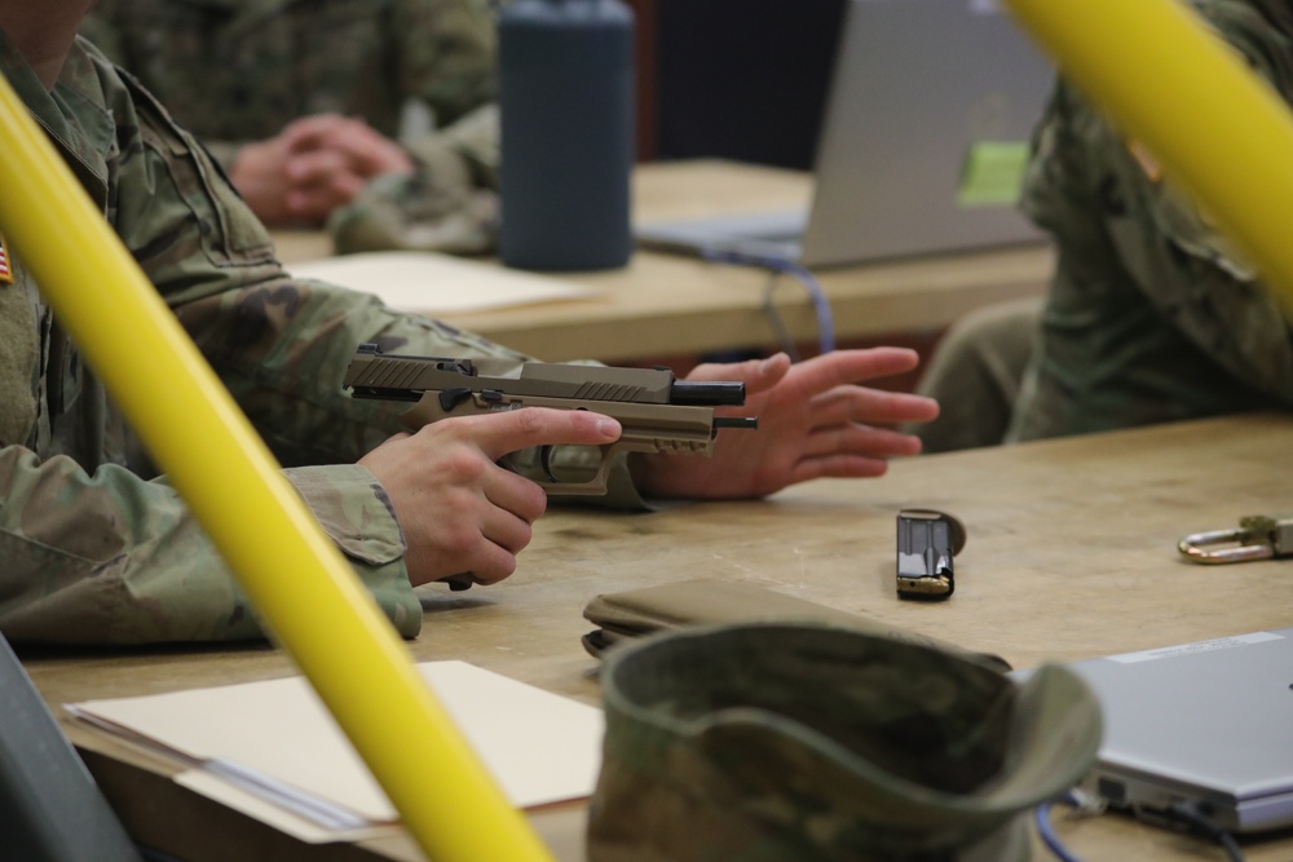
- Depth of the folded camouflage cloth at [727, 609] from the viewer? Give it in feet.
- 5 feet
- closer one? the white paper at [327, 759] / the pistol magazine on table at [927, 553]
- The white paper
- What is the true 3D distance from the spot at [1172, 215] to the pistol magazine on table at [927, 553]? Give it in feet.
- 2 feet
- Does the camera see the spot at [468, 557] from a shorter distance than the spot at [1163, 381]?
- Yes
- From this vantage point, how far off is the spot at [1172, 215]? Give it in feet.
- 8 feet
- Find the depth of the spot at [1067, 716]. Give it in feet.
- 4 feet
